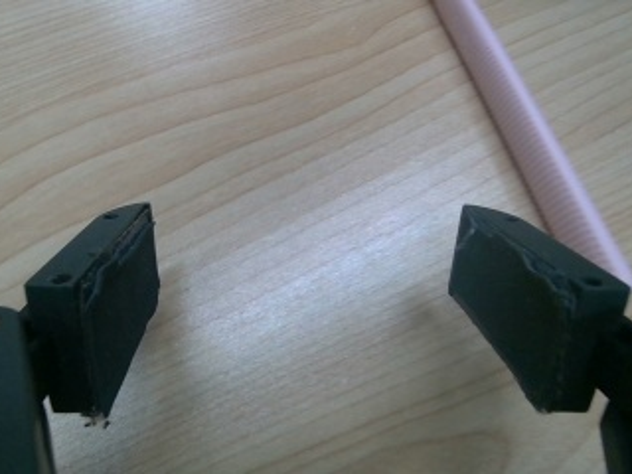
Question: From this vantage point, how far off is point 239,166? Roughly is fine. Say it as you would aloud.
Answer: one hundred twenty-eight millimetres

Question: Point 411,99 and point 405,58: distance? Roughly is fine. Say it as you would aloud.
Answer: nineteen millimetres

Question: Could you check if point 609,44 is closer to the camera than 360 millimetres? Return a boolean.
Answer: true

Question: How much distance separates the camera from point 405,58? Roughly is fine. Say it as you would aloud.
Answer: one hundred fifty-three millimetres

